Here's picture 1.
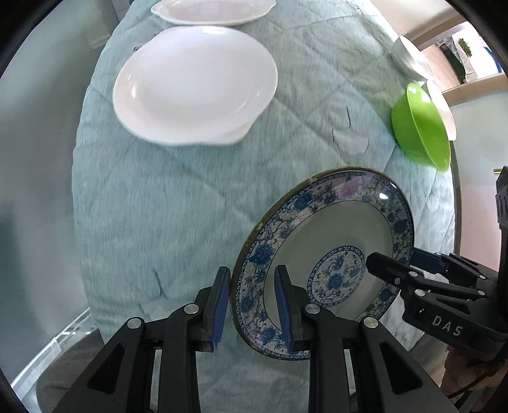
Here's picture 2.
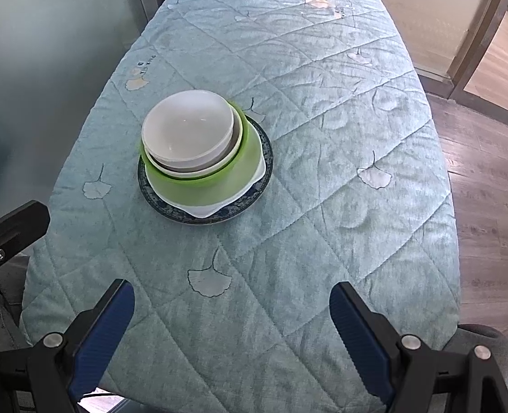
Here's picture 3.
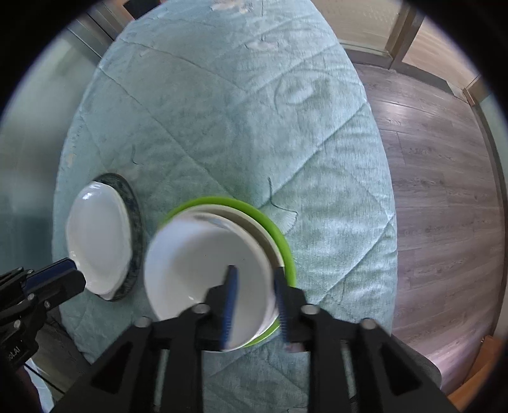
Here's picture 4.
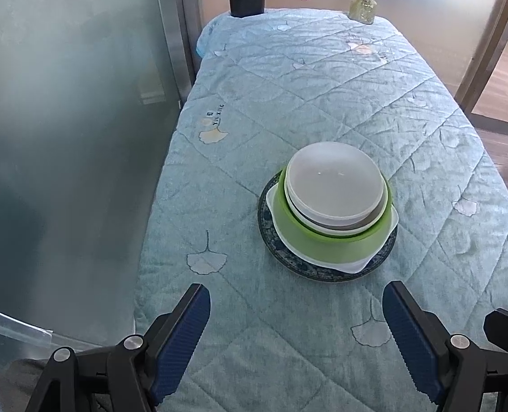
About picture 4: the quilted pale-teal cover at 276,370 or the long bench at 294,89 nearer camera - The quilted pale-teal cover.
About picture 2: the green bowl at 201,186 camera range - 0.278 metres.
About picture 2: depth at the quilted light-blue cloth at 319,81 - 0.412 metres.
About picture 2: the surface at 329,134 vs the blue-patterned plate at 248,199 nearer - The blue-patterned plate at 248,199.
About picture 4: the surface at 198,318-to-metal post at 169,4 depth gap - 0.610 metres.
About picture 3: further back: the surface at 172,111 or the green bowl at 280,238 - The surface at 172,111.
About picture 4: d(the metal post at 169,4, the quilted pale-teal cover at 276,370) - 1.014 metres.
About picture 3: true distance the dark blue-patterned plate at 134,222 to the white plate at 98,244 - 0.084 metres.
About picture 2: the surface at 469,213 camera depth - 0.826 metres.
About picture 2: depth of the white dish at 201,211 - 0.300 metres.
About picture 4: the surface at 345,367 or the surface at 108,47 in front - The surface at 345,367.
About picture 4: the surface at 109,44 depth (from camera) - 0.670 metres.
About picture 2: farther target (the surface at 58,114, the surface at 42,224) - The surface at 58,114.
